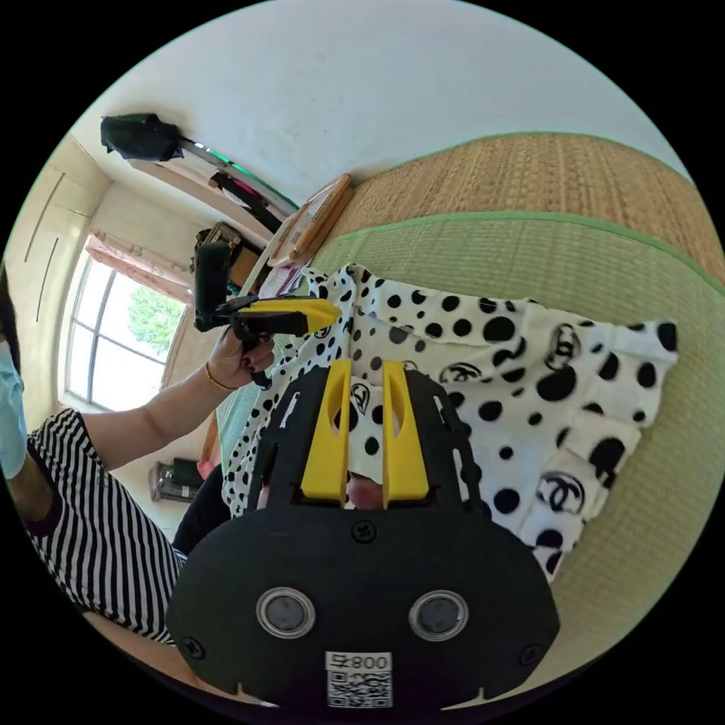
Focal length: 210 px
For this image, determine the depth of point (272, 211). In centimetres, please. 78.2 centimetres
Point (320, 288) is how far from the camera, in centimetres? 33.1 centimetres
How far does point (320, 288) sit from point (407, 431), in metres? 0.311 metres
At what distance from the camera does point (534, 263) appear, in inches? 5.3 inches
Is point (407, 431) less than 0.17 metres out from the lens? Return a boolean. true
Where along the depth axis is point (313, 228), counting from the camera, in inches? 18.1 inches
